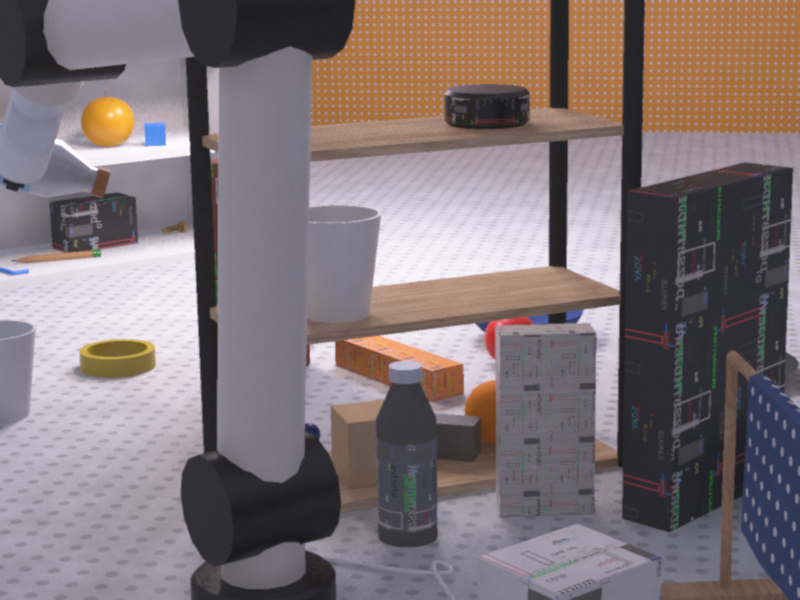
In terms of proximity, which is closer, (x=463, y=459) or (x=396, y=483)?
(x=396, y=483)

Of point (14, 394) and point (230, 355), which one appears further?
point (14, 394)

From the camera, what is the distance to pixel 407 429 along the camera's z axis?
152.7cm

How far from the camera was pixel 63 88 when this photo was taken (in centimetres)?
157.0

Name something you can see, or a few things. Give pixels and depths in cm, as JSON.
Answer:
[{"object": "bottle", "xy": [406, 461], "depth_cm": 153.5}]

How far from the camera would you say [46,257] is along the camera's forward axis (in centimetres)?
267.8

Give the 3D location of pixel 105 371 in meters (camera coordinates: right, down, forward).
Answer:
(-0.363, 0.088, 2.099)

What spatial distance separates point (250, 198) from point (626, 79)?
0.52m

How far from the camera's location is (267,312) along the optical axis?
4.310ft

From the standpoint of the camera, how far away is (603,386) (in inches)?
80.01

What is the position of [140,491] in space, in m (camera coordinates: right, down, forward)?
(-0.260, 0.192, 1.709)

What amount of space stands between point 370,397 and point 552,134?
48.8 centimetres

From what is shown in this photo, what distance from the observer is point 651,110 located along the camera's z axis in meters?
4.00

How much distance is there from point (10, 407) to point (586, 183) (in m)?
1.68

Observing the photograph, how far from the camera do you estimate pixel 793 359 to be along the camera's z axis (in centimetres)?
206.8

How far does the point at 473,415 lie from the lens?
5.837 ft

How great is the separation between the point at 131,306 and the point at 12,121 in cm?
84.5

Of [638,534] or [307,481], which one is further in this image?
[638,534]
